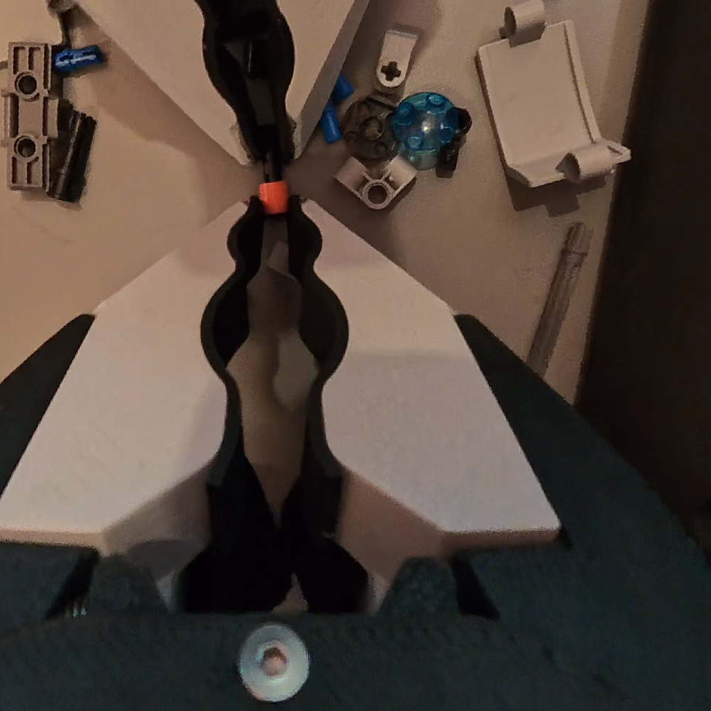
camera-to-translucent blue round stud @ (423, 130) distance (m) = 0.14
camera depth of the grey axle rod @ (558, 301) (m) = 0.16
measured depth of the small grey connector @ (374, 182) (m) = 0.14
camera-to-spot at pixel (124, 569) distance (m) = 0.06
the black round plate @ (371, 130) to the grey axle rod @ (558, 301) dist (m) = 0.07
